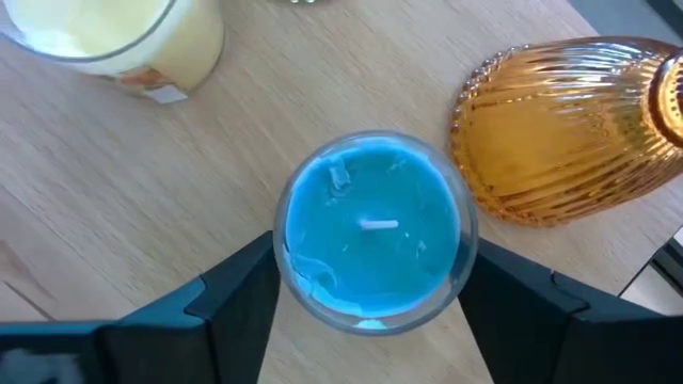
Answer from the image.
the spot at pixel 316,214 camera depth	8 centimeters
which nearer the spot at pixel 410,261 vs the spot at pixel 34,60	the spot at pixel 410,261
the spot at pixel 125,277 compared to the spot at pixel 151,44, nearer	the spot at pixel 151,44
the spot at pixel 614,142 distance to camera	9 centimeters
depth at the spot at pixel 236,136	12 centimeters
